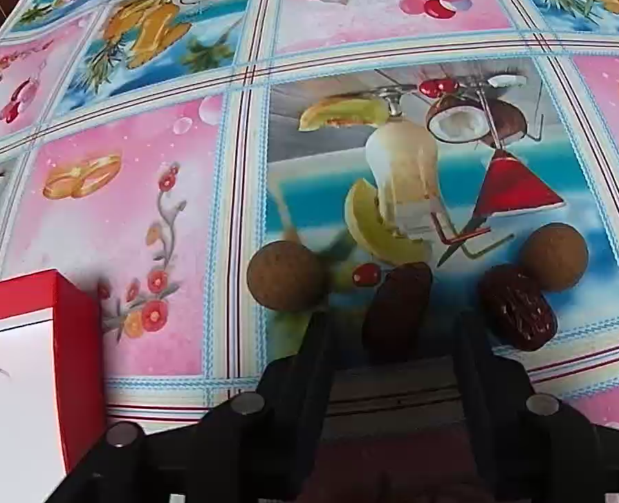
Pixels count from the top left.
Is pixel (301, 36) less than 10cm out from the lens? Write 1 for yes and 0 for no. 0
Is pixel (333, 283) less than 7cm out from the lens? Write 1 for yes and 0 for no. 0
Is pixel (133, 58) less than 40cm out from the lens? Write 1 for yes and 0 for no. 1
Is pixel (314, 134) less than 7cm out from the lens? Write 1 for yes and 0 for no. 0
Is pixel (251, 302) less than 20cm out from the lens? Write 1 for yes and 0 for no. 1
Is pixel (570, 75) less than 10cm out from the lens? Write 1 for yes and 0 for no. 0
